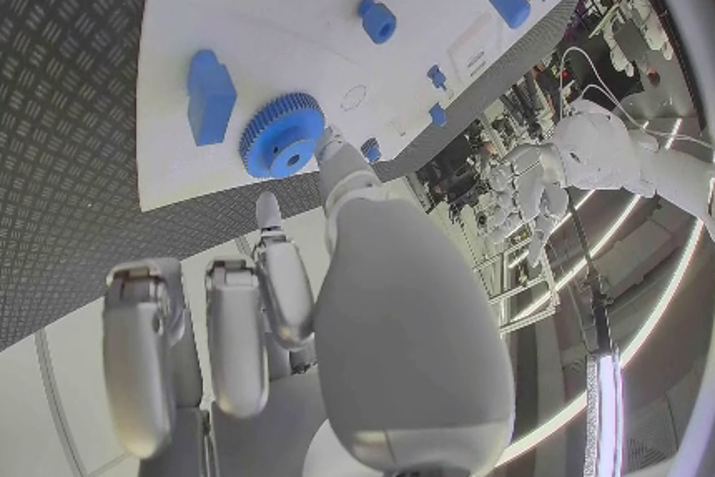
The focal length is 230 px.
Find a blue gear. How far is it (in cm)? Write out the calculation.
Position in the image: (283, 135)
Endpoints: (248, 172), (316, 103)
Size in pixels = √((316 − 248)² + (172 − 103)²) = 97 px
Physical size ≈ 5.7 cm
Depth = focal length × physical size ÷ size in pixels = 230 × 5.7 ÷ 97 = 13.5 cm
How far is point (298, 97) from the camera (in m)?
0.129
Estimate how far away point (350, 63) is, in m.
0.132
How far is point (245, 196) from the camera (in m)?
0.225
